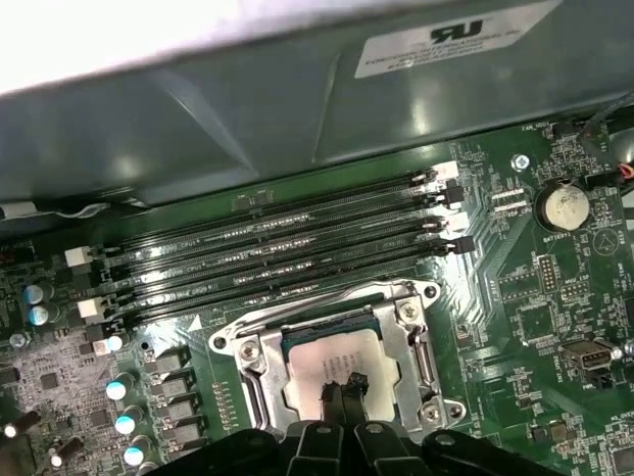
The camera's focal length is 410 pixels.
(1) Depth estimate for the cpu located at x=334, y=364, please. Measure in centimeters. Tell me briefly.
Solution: Roughly 17.1 cm from the viewpoint.
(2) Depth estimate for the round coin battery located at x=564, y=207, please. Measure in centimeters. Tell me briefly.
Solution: Roughly 17.6 cm from the viewpoint.
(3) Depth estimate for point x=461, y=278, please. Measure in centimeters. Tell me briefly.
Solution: Roughly 18.1 cm from the viewpoint.
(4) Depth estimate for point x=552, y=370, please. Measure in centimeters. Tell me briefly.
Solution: Roughly 18.5 cm from the viewpoint.
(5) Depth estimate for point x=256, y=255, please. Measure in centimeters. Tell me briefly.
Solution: Roughly 17.5 cm from the viewpoint.
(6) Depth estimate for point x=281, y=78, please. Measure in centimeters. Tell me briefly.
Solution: Roughly 6.7 cm from the viewpoint.
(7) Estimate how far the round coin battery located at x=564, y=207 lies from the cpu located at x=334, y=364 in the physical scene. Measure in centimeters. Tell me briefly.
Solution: Roughly 12.1 cm.
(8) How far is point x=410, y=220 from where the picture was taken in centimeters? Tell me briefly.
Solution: Close to 17.6 cm.
